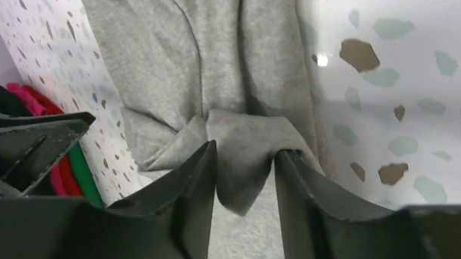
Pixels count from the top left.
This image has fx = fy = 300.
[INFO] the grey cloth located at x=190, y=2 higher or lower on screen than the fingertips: higher
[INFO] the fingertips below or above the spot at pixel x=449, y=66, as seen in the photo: below
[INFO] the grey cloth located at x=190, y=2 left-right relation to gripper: left
